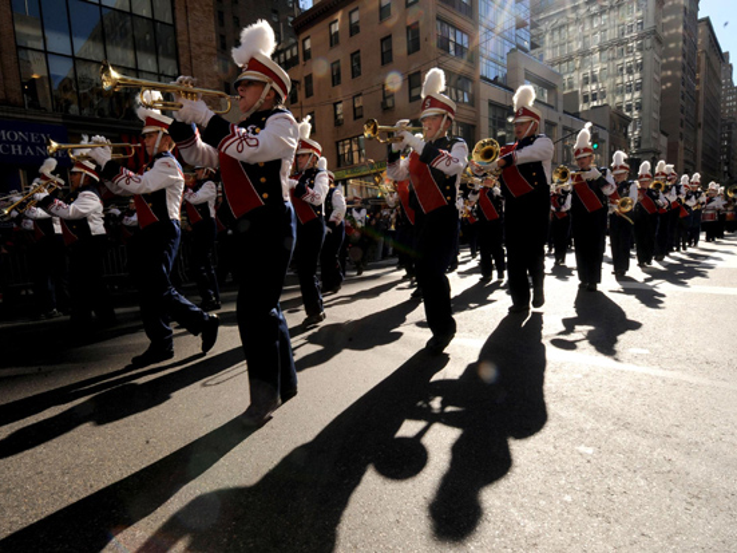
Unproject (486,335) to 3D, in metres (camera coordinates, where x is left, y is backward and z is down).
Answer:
(-1.20, -4.70, 0.60)

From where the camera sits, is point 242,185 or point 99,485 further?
point 242,185

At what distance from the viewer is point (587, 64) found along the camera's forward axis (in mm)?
77309

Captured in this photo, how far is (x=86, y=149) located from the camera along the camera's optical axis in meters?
5.91

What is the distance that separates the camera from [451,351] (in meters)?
4.22

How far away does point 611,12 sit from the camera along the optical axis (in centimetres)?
7378

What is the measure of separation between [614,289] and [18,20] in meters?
20.2

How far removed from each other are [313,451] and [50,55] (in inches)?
791

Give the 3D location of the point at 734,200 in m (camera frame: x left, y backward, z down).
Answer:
(-18.32, -23.17, -3.82)

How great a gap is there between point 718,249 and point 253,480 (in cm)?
1699

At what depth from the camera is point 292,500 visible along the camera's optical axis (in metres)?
2.04

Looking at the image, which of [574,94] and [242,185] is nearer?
[242,185]

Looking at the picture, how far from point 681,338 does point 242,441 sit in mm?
4001

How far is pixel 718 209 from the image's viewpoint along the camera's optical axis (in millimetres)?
18565

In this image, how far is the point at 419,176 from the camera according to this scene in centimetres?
436

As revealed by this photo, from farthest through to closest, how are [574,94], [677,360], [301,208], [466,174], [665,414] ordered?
[574,94] > [466,174] > [301,208] > [677,360] > [665,414]

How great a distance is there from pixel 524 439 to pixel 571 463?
29cm

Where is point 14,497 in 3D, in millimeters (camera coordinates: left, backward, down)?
(1704, -2167, 1060)

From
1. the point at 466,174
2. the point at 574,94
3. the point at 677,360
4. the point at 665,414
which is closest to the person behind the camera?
the point at 665,414

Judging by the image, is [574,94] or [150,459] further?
[574,94]

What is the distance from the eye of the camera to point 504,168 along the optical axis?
561 centimetres

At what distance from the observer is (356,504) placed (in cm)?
200

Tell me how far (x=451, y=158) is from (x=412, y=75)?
28.9 meters
